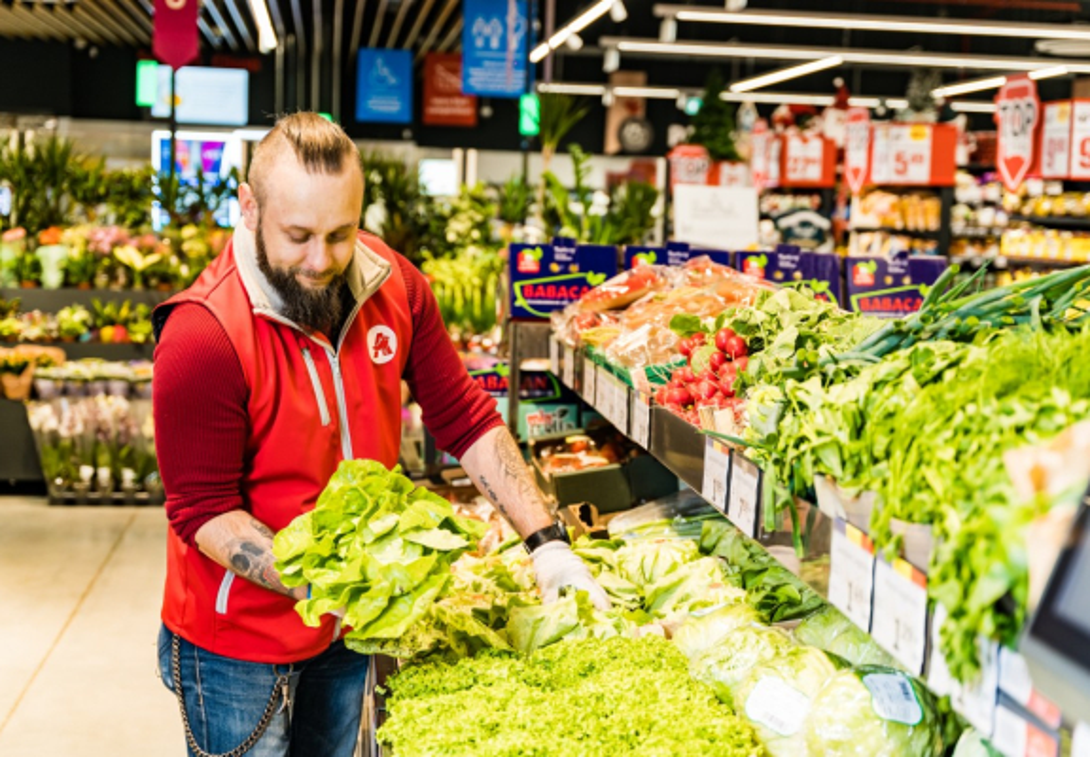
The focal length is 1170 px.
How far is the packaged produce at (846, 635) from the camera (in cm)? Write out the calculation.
Edges: (798, 623), (898, 664)
Actual size ~ 19.3 cm
Apparent size = sqrt((898 - 798)**2 + (664 - 623)**2) = 108 px
Distance from the camera = focal length * actual size / apparent size = 1170 * 19.3 / 108 = 209.1 cm
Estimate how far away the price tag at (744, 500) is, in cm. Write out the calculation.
Edges: (746, 458), (741, 531)
Actual size ~ 11.6 cm
Apparent size = sqrt((746 - 741)**2 + (531 - 458)**2) = 73 px
Distance from the camera = focal length * actual size / apparent size = 1170 * 11.6 / 73 = 185.9 cm
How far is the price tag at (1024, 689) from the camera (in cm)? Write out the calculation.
Edges: (1000, 649), (1056, 729)
Actual size ~ 9.0 cm
Apparent size = sqrt((1056 - 1000)**2 + (729 - 649)**2) = 98 px
Distance from the camera = focal length * actual size / apparent size = 1170 * 9.0 / 98 = 107.4 cm
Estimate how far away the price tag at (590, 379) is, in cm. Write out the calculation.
Edges: (590, 359), (589, 404)
Actual size ~ 13.8 cm
Apparent size = sqrt((590 - 589)**2 + (404 - 359)**2) = 45 px
Distance from the camera = focal length * actual size / apparent size = 1170 * 13.8 / 45 = 358.8 cm
